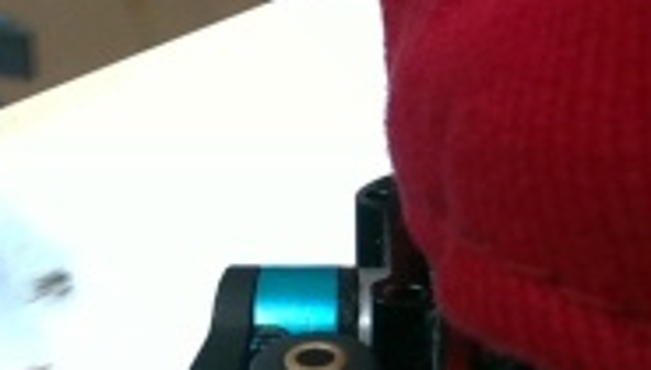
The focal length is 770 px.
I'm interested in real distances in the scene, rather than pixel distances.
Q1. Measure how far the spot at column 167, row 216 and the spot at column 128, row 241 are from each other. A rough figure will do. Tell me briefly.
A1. Straight line: 1 inch.

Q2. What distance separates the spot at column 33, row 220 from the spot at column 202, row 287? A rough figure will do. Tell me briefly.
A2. Roughly 5 inches in a straight line.

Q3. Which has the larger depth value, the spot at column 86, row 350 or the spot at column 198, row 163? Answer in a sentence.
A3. The farther one is the spot at column 198, row 163.

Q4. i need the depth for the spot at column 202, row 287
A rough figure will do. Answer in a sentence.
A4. It's roughly 14 inches from the lens.

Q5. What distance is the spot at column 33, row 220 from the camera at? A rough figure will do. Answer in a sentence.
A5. It's roughly 17 inches from the lens.

